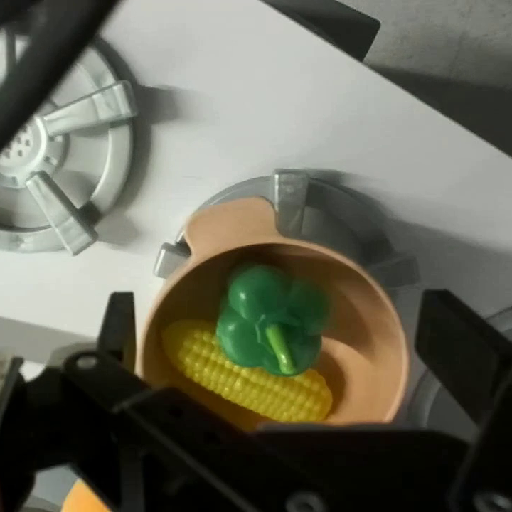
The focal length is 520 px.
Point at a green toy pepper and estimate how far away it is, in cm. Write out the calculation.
Position in the image: (273, 318)
Opposite edges: (222, 307), (321, 333)
Size in pixels = sqrt((321 - 222)^2 + (333 - 307)^2) = 102 px
Physical size: about 4.3 cm
Depth = focal length * physical size / size in pixels = 520 * 4.3 / 102 = 21.9 cm
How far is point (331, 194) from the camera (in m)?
0.275
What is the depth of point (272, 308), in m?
0.211
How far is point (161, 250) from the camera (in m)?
0.280
